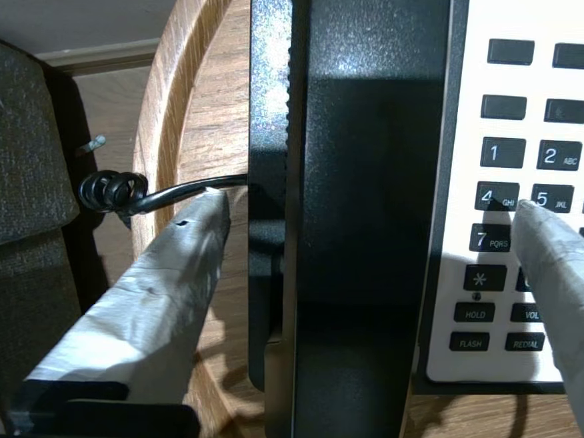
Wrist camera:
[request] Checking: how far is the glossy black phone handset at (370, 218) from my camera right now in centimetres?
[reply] Around 10.8 cm.
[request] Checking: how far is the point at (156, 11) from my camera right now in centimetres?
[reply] Around 63.0 cm.
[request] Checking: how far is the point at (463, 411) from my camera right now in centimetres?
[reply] Around 20.1 cm.
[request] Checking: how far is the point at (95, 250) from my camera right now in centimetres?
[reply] Around 82.8 cm.
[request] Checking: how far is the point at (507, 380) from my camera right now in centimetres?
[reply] Around 16.3 cm.
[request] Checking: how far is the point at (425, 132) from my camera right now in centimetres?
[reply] Around 10.4 cm.
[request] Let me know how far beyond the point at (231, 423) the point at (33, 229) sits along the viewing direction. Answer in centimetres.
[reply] Roughly 37.8 cm farther from the camera.
